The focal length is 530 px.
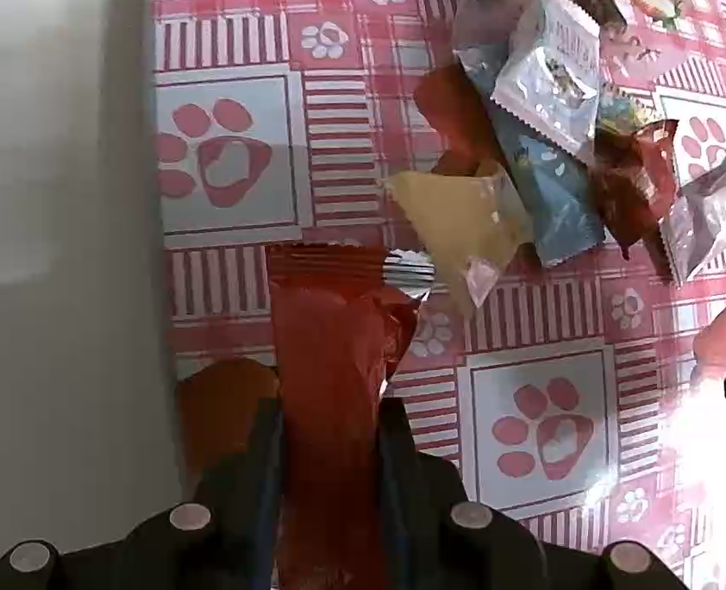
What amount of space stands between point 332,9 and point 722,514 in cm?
33.0

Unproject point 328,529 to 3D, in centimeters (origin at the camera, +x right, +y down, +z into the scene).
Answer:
(-0.6, 4.8, 10.2)

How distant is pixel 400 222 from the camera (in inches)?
8.10

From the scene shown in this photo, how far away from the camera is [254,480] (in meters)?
0.09

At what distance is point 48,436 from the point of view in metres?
0.17

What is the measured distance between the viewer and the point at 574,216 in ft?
0.68

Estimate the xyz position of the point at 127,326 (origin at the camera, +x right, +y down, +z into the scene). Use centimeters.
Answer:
(-8.4, 1.2, 17.7)

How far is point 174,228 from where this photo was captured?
191 millimetres

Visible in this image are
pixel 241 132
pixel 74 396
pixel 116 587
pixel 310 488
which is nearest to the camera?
pixel 116 587

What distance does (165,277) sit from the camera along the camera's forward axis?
0.617ft

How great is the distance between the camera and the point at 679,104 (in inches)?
9.40

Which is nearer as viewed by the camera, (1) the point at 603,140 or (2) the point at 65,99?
(2) the point at 65,99

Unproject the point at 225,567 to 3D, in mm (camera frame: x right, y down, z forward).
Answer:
(-20, 41, 70)

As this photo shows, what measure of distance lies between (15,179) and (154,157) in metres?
0.06

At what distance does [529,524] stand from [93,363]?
0.19 m

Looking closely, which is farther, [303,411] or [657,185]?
[657,185]

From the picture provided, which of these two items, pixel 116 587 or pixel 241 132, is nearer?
pixel 116 587

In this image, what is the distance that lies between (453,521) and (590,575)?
24 millimetres

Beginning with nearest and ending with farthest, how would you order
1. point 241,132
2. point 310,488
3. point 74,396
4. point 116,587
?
1. point 116,587
2. point 310,488
3. point 74,396
4. point 241,132

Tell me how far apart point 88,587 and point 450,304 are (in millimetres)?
168

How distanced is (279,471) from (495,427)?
0.448 ft

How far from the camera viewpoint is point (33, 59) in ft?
0.58

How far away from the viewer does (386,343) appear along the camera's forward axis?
0.356ft
